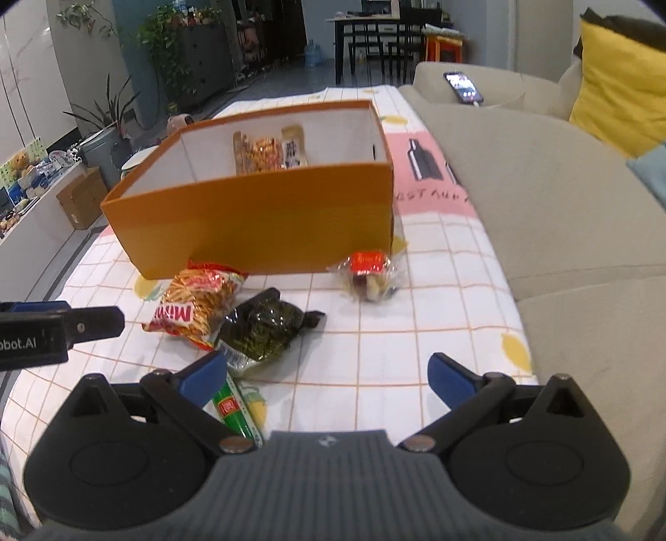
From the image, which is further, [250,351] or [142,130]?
[142,130]

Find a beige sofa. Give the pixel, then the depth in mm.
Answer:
(541, 200), 379 mm

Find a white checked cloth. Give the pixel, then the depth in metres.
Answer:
(375, 346), 0.250 metres

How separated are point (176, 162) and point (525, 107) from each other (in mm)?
974

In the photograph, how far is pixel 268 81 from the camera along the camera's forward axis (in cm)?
328.4

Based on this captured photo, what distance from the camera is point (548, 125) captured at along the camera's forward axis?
61.2 cm

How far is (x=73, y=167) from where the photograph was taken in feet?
4.121

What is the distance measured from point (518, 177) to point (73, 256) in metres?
1.704

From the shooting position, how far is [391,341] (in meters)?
0.251

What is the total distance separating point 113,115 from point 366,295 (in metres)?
2.200

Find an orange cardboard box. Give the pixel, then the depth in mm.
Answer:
[267,217], 262 mm

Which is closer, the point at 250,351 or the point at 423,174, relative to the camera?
the point at 250,351

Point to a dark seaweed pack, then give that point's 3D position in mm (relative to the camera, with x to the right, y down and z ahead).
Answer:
(267, 325), at (-49, 35, 242)

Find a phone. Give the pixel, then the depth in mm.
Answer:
(464, 88), 743 mm

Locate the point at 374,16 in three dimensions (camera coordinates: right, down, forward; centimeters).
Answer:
(44.5, -260.5, 223.1)

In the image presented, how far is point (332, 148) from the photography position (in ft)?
1.375

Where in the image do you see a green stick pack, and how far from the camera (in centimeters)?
[233, 410], 19.8 centimeters

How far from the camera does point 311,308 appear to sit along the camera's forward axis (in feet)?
0.929

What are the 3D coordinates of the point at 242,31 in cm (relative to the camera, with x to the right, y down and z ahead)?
(-142.5, -408.5, 373.5)

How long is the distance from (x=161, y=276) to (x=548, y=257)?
0.464 metres

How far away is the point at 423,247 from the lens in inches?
12.73

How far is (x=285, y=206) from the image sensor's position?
0.254m
